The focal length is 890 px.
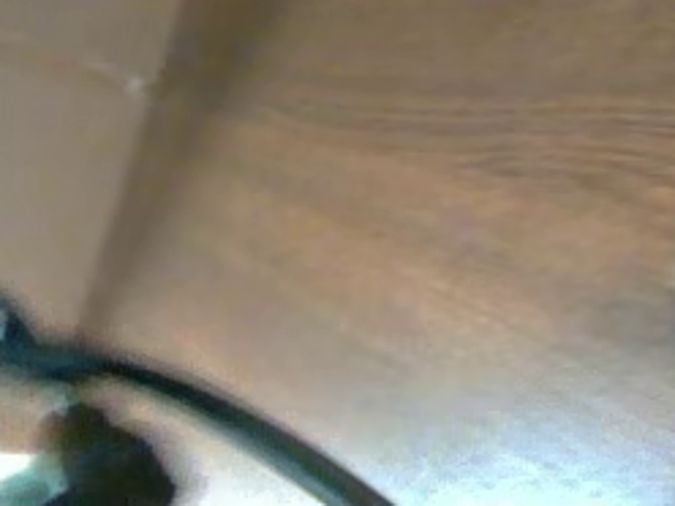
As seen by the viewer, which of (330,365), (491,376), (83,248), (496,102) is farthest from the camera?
(83,248)

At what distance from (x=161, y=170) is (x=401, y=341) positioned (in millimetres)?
500

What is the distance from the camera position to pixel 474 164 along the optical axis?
42.9cm

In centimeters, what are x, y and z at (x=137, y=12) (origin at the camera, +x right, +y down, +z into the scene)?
(-20.5, -25.5, 96.2)

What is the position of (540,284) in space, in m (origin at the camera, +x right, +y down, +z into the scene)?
(0.086, 0.013, 0.368)

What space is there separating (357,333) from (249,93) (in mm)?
310

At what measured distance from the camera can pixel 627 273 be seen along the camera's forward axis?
32.3cm

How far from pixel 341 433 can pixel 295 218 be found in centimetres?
16.6

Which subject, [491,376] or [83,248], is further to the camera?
[83,248]

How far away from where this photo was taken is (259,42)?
739 millimetres

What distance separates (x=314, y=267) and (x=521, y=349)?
210 mm

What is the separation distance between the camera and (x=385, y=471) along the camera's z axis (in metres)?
0.440

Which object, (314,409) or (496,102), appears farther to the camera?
(314,409)

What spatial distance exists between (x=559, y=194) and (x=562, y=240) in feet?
0.070

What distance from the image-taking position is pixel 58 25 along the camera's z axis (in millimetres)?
933

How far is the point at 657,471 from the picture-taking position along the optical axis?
0.965 ft

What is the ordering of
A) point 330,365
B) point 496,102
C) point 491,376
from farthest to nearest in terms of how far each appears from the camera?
point 330,365, point 496,102, point 491,376

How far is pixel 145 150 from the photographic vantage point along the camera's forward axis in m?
0.961

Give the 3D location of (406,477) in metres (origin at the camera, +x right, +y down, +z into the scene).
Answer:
(0.034, 0.103, 0.423)

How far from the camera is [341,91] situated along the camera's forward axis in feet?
1.909

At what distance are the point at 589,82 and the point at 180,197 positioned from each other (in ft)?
1.700

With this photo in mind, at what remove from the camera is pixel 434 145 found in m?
0.467
